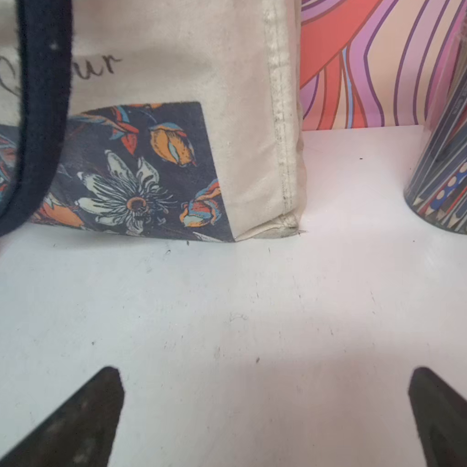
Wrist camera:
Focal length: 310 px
left-right and up-down from the gripper's centerline to the canvas bag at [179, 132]	left: 2 inches, up: 2 inches
the canvas bag forward distance from tips along the gripper's pointing direction	4 inches
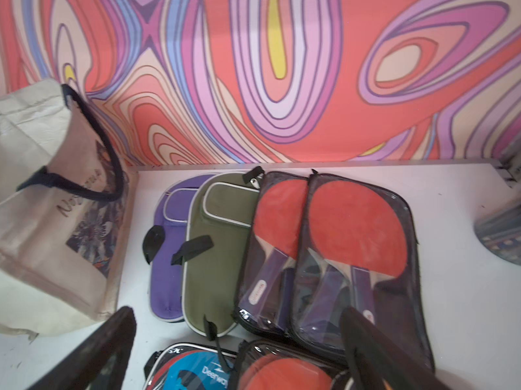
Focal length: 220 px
the navy strap at [43, 177] forward distance from tips along the gripper's pointing direction	6 inches
